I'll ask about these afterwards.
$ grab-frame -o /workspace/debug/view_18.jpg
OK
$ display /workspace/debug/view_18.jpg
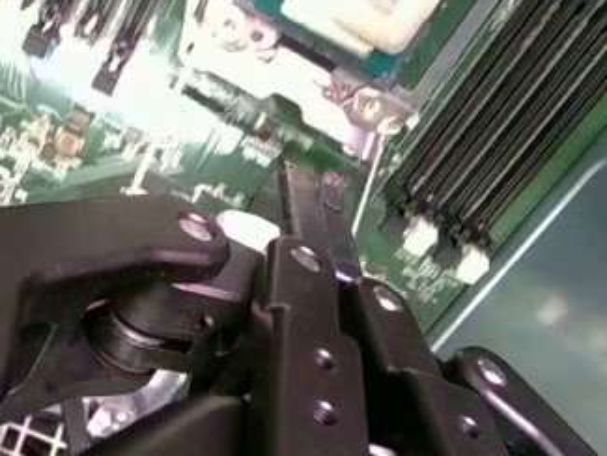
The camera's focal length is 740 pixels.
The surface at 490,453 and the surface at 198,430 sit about 3.7 centimeters from each other.
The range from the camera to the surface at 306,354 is 9.3 centimeters.
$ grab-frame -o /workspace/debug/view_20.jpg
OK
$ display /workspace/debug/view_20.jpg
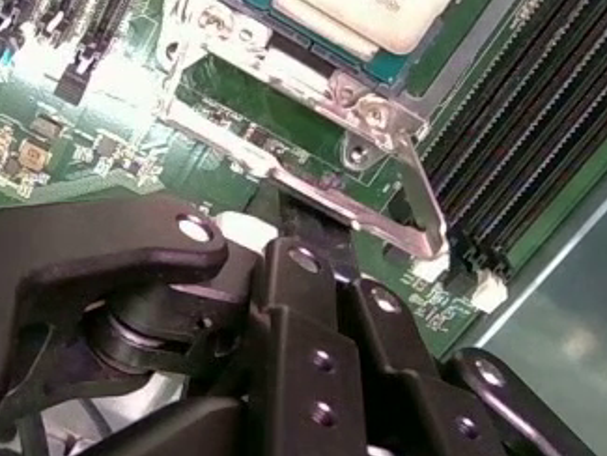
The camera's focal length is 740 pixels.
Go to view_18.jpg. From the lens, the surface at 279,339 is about 9.4 centimeters away.
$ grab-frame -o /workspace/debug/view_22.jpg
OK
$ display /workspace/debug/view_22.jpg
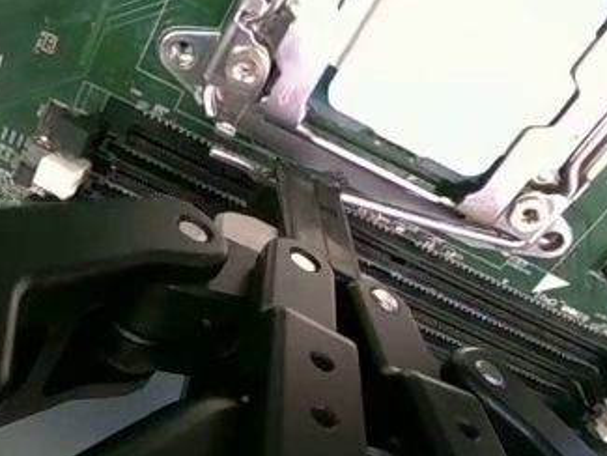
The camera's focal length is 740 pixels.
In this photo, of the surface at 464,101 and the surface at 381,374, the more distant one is the surface at 464,101.
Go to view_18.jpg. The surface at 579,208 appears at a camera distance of 23.1 centimeters.
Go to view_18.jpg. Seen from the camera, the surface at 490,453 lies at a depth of 9.2 centimeters.
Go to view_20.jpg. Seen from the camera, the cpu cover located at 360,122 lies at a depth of 19.6 centimeters.
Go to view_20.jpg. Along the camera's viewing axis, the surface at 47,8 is 17.6 centimeters out.
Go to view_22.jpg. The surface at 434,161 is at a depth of 15.7 centimeters.
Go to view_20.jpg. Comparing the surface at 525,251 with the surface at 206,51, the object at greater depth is the surface at 525,251.
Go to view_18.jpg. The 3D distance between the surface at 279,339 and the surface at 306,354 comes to 0.4 centimeters.
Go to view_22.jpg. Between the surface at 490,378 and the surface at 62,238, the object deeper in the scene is the surface at 490,378.
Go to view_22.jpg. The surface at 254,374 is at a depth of 9.0 centimeters.
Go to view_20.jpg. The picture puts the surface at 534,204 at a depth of 21.3 centimeters.
